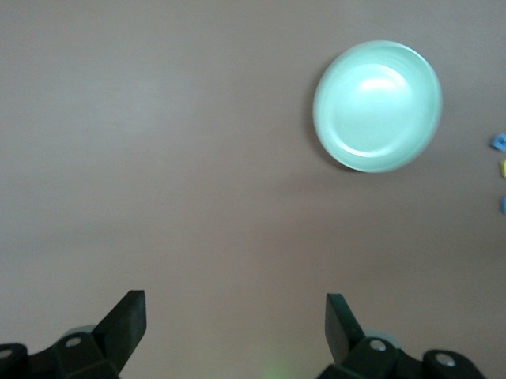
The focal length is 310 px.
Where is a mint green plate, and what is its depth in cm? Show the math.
Position in the image: (378, 104)
Edges: (377, 41), (377, 171)
Size in the image = 171 - 41 = 130 px
Actual size ≈ 20.2 cm
Distance = focal length × actual size / size in the image = 310 × 20.2 / 130 = 48.2 cm
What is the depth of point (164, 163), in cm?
51.6
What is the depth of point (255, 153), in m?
0.519
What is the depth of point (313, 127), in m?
0.512
